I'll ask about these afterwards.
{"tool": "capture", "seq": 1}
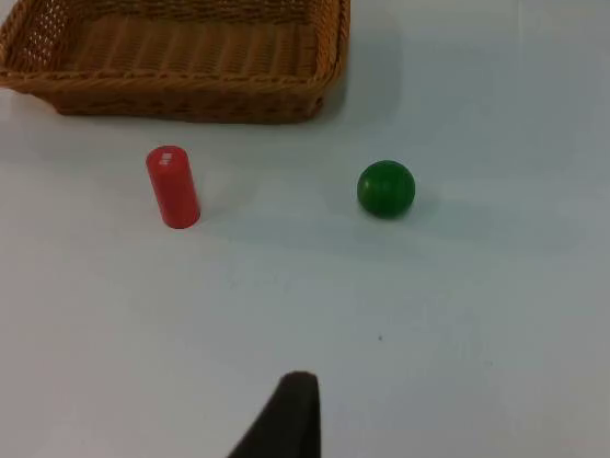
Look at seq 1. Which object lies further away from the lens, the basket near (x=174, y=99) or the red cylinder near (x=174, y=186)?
the basket

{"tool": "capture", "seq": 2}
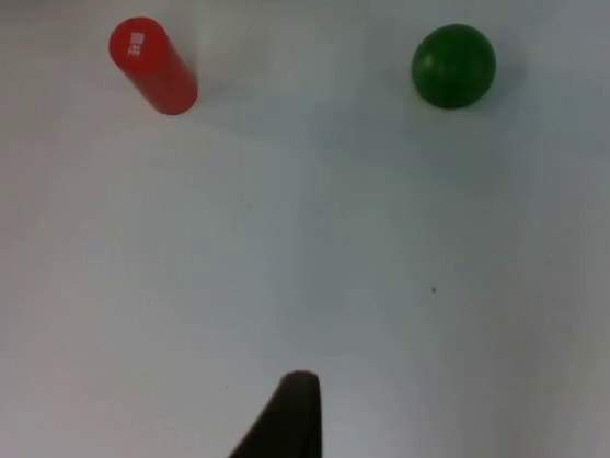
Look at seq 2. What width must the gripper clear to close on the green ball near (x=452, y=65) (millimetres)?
roughly 44 mm

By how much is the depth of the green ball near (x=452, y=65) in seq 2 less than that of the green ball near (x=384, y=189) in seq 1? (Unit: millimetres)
147 mm

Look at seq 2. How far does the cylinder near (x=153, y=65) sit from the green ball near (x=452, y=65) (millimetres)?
roughly 150 mm

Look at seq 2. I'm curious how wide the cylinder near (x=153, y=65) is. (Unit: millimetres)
roughly 27 mm

